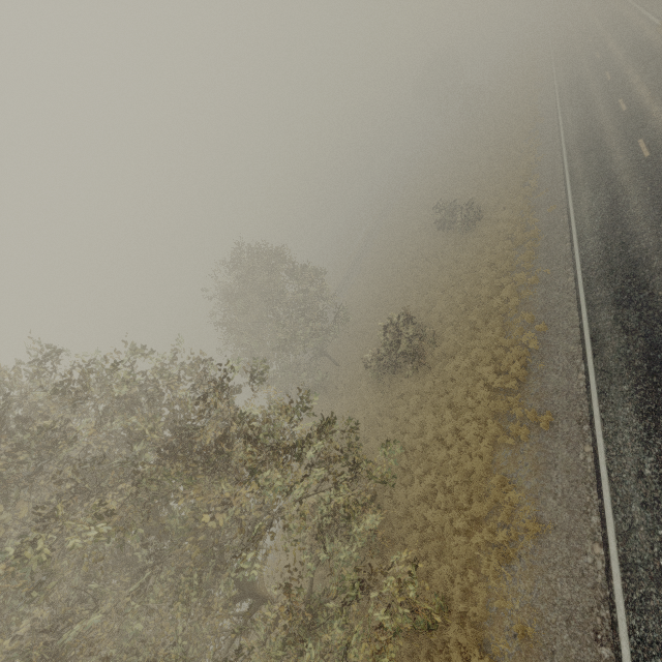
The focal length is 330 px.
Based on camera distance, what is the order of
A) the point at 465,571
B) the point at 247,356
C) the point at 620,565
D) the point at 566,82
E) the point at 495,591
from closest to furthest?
the point at 620,565, the point at 495,591, the point at 465,571, the point at 247,356, the point at 566,82

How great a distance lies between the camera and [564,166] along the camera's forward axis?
75.6 ft

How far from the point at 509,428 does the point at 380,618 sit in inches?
334

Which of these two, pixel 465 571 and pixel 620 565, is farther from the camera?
pixel 465 571

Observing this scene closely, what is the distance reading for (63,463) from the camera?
795cm

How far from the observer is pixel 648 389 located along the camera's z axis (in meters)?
10.3

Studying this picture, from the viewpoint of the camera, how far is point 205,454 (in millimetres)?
9055

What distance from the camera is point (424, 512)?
13844 mm

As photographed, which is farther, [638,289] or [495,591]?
[638,289]

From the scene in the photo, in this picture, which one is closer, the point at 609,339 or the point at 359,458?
the point at 359,458

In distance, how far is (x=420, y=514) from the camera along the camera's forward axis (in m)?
13.9

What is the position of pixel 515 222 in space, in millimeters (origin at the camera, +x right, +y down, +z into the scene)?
(12934, -7572, 23188)

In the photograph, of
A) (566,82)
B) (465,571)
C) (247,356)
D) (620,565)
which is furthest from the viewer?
(566,82)

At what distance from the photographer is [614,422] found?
1051 cm

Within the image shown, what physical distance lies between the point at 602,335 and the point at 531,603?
9.53 m

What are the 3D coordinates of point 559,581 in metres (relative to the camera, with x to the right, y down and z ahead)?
(6.36, 7.00, 9.23)

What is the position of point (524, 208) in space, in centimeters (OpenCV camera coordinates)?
(1335, -844, 2278)
